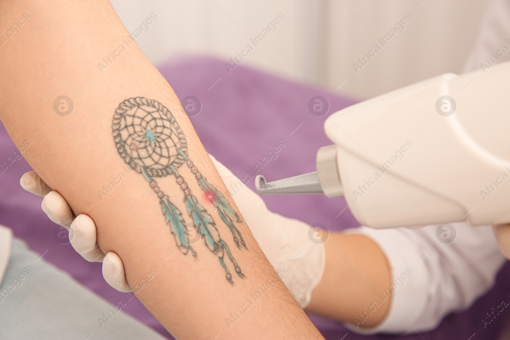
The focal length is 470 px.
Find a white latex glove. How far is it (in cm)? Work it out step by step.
Position in the image: (250, 206)
Endpoints: (22, 185), (324, 250)
Apparent size = √((324 − 22)² + (250 − 185)²) = 309 px
True size ≈ 19.0 cm
Distance from the camera = focal length × true size ÷ apparent size = 470 × 19.0 ÷ 309 = 28.9 cm
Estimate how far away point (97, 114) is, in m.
0.213
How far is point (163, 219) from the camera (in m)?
0.213
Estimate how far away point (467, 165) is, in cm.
18.2
